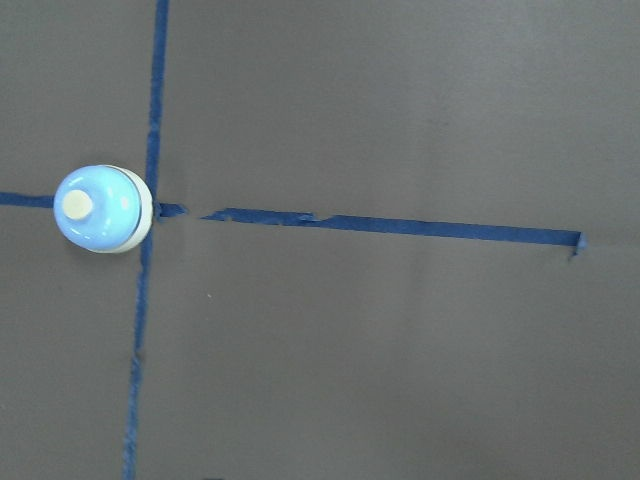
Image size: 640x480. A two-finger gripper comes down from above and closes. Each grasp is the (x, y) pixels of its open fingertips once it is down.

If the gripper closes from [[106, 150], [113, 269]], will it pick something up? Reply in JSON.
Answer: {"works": true}

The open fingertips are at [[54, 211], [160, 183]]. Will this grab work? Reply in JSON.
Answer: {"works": true}

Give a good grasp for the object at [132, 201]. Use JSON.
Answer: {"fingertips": [[101, 265], [117, 153]]}

